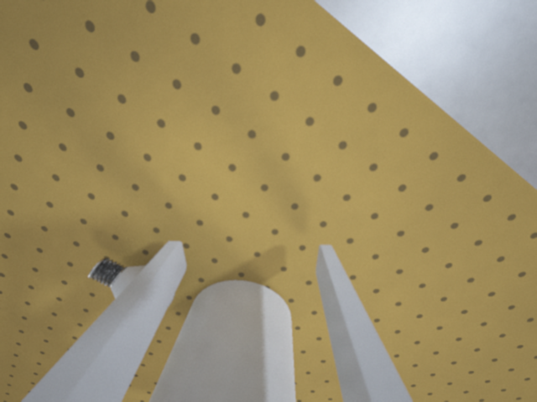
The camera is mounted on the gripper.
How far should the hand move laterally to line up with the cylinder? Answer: left by 0.6 cm
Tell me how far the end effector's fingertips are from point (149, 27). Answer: roughly 9.8 cm
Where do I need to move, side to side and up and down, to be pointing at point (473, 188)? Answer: right by 10.1 cm, then up by 2.8 cm
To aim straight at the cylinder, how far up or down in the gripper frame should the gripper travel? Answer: down by 3.0 cm
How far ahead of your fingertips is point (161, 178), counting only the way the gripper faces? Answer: roughly 1.9 cm
